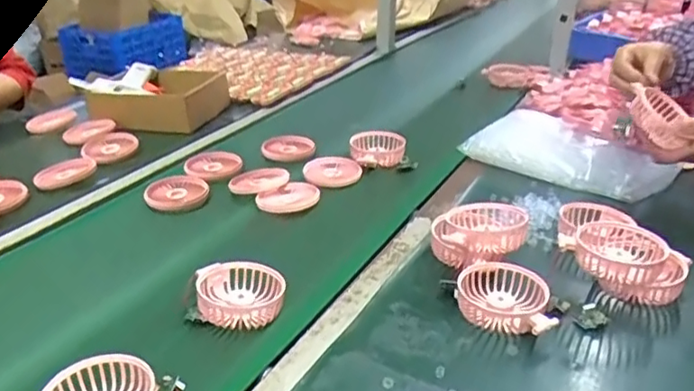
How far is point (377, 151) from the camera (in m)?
0.973
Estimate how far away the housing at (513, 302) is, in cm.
63.1
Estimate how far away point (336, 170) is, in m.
0.934
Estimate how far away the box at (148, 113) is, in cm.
112.5
